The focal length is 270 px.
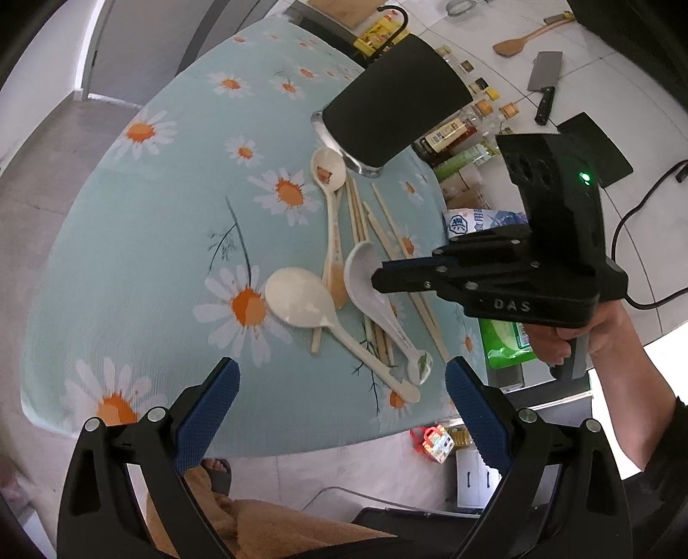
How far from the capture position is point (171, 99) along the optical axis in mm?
146

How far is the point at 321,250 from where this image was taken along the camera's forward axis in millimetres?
203

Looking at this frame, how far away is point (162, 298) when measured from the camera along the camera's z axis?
112 mm

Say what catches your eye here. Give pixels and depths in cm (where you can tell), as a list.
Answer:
- white soup spoon (363, 270): 18.3 cm
- cleaver (544, 81)
- daisy-print tablecloth (171, 240): 12.5 cm
- plain cream spoon (297, 296): 16.8 cm
- wooden spatula (524, 41)

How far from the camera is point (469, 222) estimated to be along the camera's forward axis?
0.395m

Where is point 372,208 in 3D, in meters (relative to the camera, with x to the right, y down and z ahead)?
(0.029, -0.086, 0.280)

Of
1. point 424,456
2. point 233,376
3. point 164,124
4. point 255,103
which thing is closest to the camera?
point 233,376

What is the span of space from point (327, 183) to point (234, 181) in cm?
9.5

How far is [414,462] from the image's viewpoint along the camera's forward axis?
53.76 inches

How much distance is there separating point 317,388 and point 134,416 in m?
0.108

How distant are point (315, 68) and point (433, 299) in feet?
1.480

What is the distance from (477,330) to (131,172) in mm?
431

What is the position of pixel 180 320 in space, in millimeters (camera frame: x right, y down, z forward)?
(-84, 17, 115)

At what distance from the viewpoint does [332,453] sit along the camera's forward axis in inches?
41.87

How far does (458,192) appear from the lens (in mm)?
450

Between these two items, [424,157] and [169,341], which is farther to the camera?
[424,157]

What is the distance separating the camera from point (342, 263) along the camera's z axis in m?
0.212

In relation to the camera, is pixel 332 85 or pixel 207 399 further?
pixel 332 85
